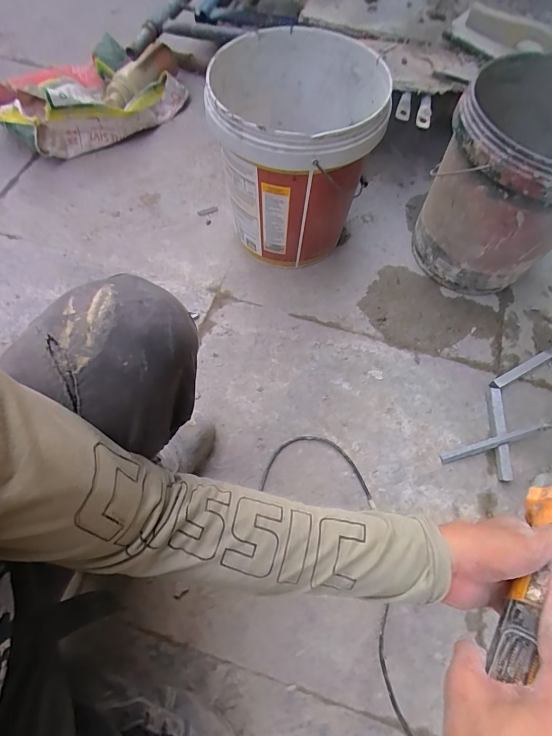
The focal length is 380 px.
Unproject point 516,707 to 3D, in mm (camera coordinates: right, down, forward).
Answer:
(156, 220, 243)

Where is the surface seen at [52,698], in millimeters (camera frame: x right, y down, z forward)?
(-192, 284, 324)

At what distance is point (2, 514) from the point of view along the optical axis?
21.0 centimetres

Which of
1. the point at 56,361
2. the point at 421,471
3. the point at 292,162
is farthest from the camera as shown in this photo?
the point at 421,471

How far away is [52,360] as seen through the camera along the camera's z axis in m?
0.25

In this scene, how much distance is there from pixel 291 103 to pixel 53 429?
0.81 m

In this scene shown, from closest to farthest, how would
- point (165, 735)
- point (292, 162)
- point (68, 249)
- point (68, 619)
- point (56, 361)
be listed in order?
point (56, 361), point (68, 619), point (165, 735), point (292, 162), point (68, 249)

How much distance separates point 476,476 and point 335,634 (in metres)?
0.36

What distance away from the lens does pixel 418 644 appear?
0.57 meters

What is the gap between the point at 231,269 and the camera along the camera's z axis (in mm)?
840

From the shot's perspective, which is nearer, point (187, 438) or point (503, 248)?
point (187, 438)

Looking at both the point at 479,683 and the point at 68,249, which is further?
the point at 68,249

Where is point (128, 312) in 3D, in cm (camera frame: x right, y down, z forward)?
(-10.1, -3.8, 25.8)

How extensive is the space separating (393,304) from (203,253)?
1.473 feet

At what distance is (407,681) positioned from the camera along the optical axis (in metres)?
0.55

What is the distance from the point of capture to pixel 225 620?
573 mm

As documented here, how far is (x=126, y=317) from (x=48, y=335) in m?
0.05

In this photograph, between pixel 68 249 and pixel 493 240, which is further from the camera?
pixel 68 249

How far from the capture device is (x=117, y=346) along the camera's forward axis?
0.25m

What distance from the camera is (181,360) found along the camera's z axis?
11.23 inches

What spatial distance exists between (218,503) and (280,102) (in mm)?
799

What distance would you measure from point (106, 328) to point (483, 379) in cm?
73.2

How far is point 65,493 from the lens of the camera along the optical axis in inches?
8.94
